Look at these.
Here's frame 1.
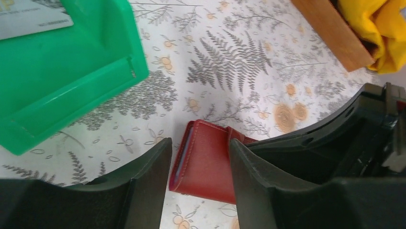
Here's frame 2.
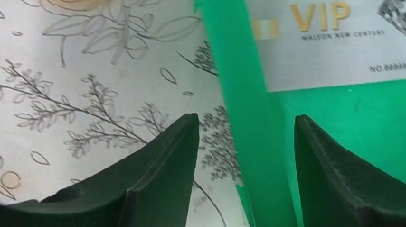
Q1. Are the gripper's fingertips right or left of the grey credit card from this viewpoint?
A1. left

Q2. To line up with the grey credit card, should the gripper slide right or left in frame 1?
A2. left

